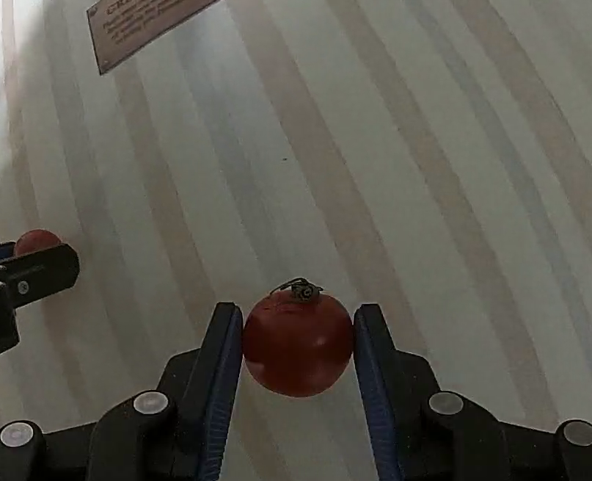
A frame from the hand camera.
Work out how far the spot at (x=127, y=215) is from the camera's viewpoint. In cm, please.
Roughly 18.4 centimeters from the viewpoint.

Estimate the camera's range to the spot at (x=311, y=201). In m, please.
Estimated at 0.163 meters.

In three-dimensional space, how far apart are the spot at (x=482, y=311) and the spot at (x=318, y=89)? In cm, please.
About 10.1 centimeters, straight-line.

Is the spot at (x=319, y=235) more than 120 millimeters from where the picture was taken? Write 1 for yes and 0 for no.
1

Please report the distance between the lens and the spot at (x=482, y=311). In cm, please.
Roughly 14.4 centimeters from the viewpoint.

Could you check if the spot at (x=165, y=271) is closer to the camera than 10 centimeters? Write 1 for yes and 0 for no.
0

